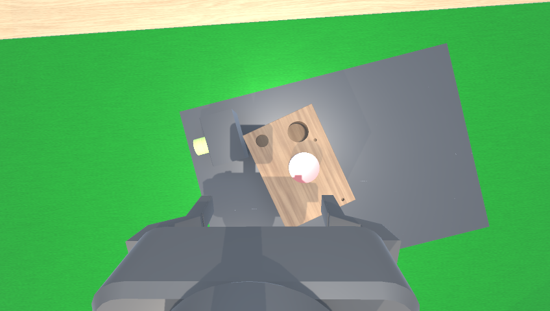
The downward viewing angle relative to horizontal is 88 deg.
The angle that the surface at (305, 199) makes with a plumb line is 90 deg.
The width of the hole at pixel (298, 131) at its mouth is 1 in.
